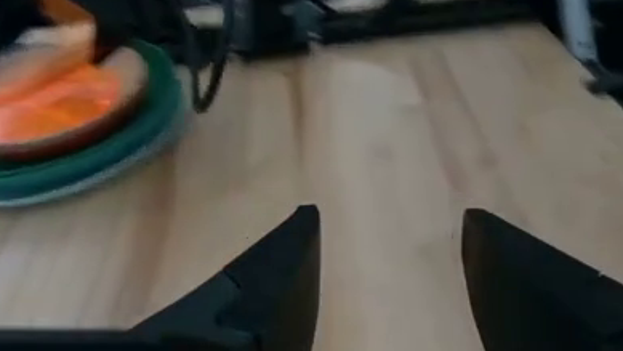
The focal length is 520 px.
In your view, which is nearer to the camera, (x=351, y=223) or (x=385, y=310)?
(x=385, y=310)

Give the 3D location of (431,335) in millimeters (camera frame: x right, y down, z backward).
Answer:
(80, 106, -344)

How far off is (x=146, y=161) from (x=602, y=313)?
52.5cm

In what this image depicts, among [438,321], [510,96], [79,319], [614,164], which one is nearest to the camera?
[438,321]

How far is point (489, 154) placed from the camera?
48.2 centimetres

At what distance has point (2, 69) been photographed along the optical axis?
61.2 cm

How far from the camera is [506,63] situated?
2.003 feet

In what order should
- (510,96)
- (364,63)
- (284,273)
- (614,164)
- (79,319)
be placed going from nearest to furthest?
(284,273)
(79,319)
(614,164)
(510,96)
(364,63)

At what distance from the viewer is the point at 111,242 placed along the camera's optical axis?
45.7 centimetres

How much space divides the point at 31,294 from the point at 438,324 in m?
0.311

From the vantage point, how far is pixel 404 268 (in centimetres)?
39.2

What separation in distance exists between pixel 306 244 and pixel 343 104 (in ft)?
1.660

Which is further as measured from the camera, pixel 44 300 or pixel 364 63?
pixel 364 63

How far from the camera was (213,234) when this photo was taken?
44.9cm

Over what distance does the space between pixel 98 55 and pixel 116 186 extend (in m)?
0.127

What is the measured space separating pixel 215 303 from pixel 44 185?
0.489 metres

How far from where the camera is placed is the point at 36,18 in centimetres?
299.0

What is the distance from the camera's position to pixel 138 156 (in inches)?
20.74

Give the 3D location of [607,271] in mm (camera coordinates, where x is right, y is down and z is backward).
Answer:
(216, 70, -363)

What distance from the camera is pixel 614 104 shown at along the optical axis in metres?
0.518

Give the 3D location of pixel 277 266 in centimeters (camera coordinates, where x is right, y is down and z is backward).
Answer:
(-0.5, 1.3, -7.9)

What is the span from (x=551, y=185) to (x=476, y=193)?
6.7cm

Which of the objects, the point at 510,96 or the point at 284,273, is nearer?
the point at 284,273
